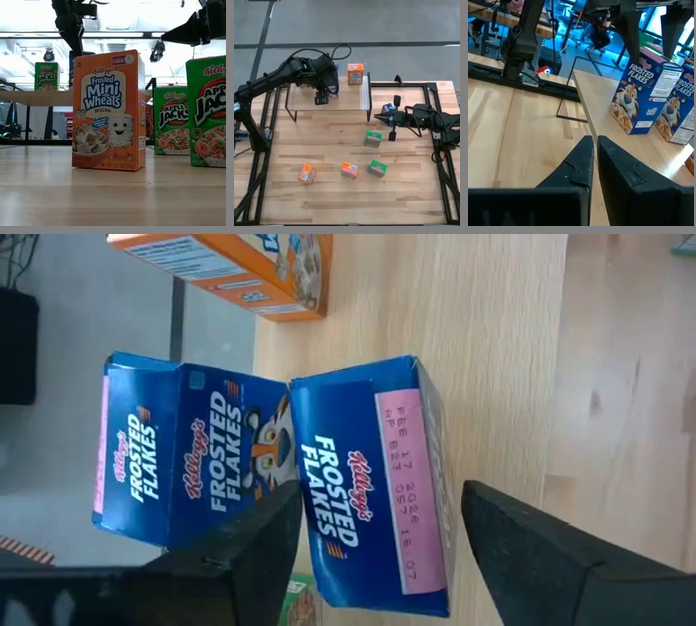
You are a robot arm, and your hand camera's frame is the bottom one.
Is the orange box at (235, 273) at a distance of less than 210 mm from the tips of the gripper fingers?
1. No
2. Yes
2
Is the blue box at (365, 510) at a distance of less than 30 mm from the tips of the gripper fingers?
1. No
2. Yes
2
